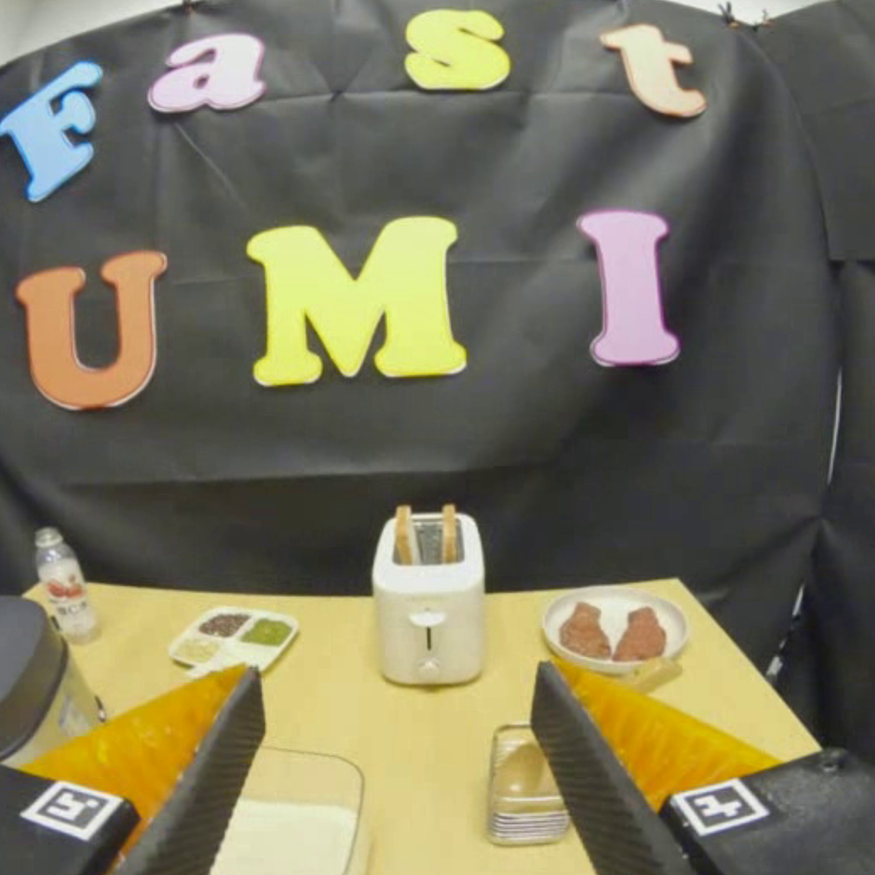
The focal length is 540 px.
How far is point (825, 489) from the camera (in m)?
0.842
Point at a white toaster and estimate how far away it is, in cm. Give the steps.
Position in the image: (426, 593)
Edges: (374, 599), (483, 599)
Apparent span = 483 - 374 = 109 px
Actual span ≈ 12.0 cm
Distance = focal length × actual span / apparent span = 540 × 12.0 / 109 = 59.4 cm
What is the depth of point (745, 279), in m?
0.792
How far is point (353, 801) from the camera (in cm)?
40.0
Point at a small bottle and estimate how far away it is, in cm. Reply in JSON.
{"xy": [58, 559], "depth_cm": 63.7}
